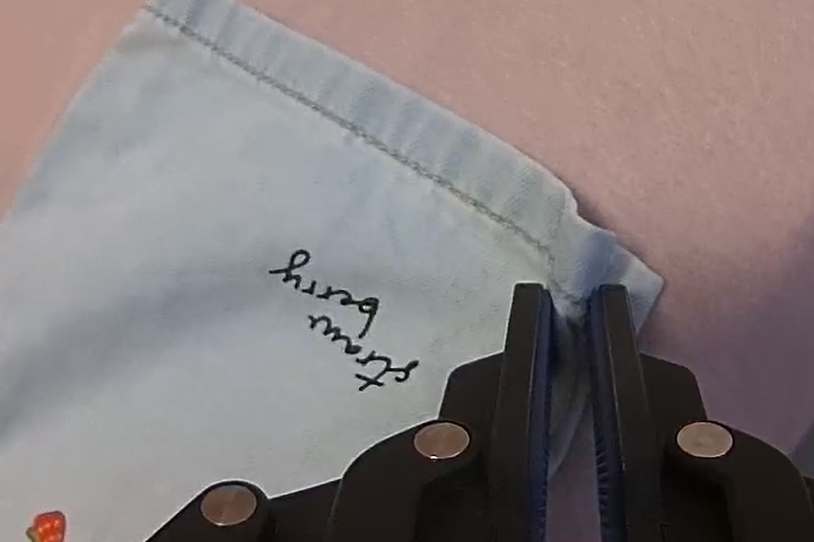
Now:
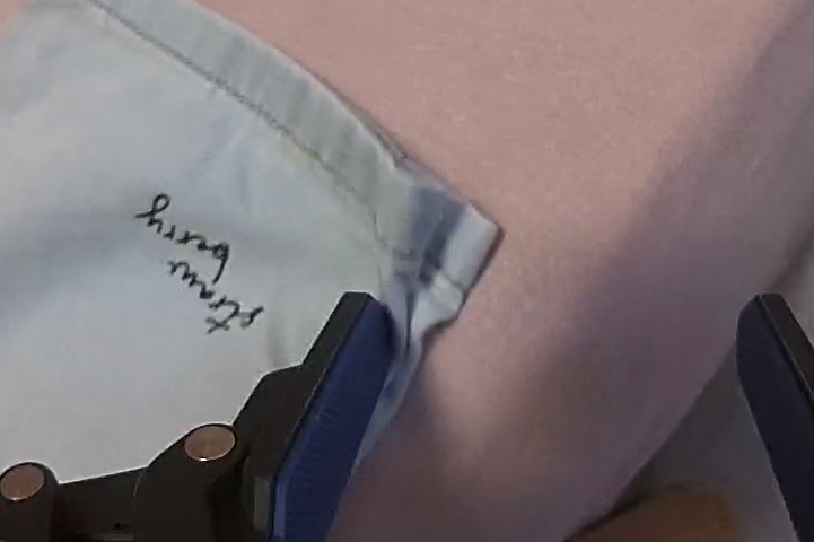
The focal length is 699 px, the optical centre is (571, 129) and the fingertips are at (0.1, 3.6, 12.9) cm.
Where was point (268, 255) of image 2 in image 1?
[423, 309]
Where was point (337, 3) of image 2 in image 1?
[467, 39]
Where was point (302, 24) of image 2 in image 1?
[432, 62]
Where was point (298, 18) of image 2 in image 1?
[428, 56]
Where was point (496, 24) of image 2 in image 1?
[642, 59]
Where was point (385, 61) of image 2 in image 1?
[526, 99]
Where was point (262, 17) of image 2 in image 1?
[388, 55]
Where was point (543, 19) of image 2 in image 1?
[689, 52]
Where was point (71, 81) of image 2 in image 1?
[182, 124]
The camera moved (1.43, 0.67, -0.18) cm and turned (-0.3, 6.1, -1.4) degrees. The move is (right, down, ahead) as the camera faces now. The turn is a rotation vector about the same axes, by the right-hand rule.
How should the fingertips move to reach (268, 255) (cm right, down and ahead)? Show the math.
Match in image 1: (423, 309)
Lens distortion: too large to triangulate
Estimated depth ≈ 11.9 cm
Right of the camera ≈ -5.6 cm
Down from the camera ≈ 2.3 cm
Offset = (right, down, depth) − fingertips = (-5.6, 2.3, 11.9) − (0.1, 3.6, 12.9) = (-5.7, -1.3, -1.0) cm
Would closing now pinch that exact spot? no
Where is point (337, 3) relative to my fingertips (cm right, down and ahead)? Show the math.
Match in image 1: (467, 39)
Lens distortion: too large to triangulate
Estimated depth ≈ 14.8 cm
Right of the camera ≈ -5.2 cm
Down from the camera ≈ -2.8 cm
Offset = (right, down, depth) − fingertips = (-5.2, -2.8, 14.8) − (0.1, 3.6, 12.9) = (-5.3, -6.4, 1.9) cm
Would closing now pinch that exact spot? no
